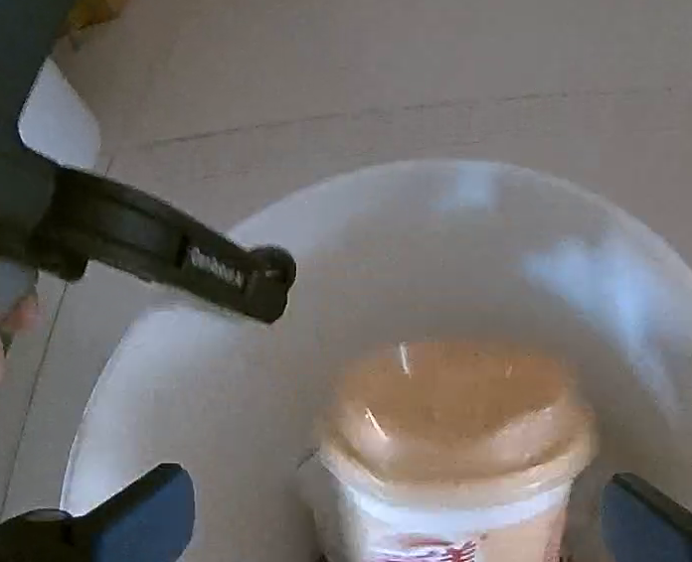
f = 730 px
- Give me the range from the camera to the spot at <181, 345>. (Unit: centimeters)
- About 26.3 centimeters from the camera.
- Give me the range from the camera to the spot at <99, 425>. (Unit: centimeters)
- About 24.7 centimeters from the camera.
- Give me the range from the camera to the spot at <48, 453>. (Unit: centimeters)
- About 56.0 centimeters from the camera.
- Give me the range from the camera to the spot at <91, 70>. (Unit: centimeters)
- About 77.2 centimeters from the camera.
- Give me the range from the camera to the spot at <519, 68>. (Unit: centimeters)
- About 55.6 centimeters from the camera.
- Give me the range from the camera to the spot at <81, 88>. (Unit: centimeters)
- About 76.0 centimeters from the camera.
